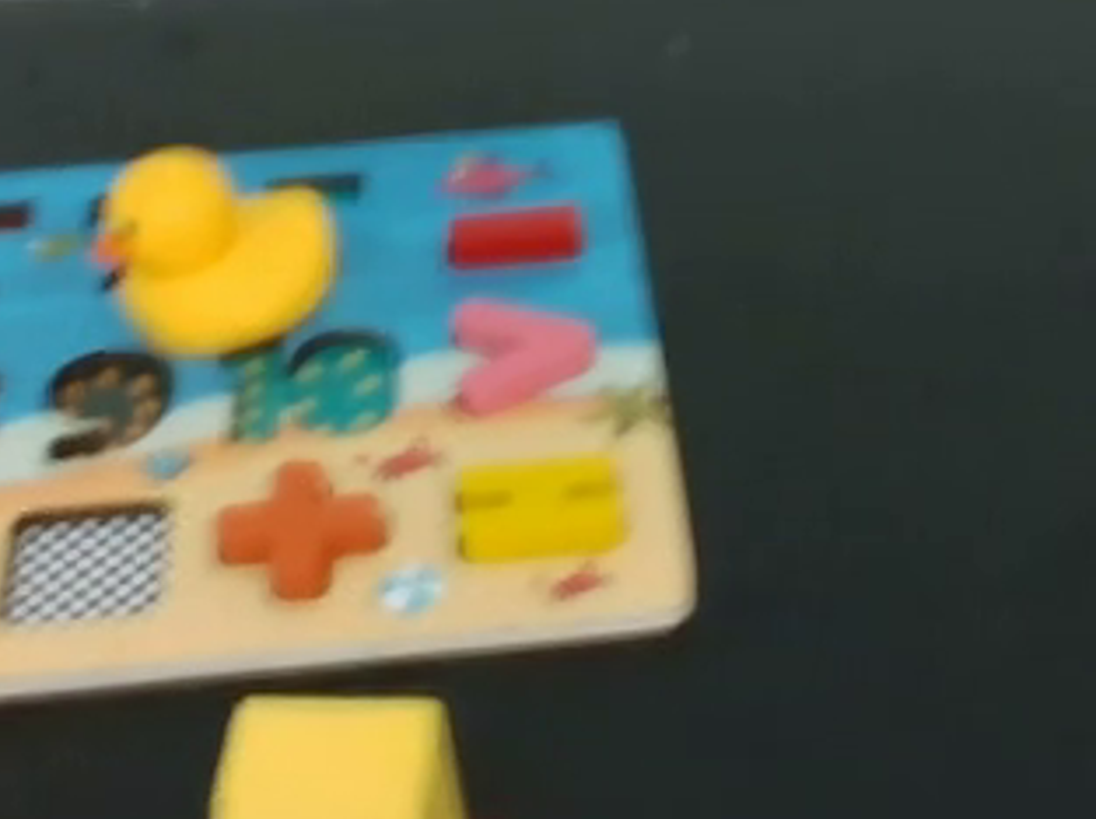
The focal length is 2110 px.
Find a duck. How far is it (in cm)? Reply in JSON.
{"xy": [225, 271], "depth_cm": 41.2}
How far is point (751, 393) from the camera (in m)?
0.413
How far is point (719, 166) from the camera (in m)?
0.470
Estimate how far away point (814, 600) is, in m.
0.372
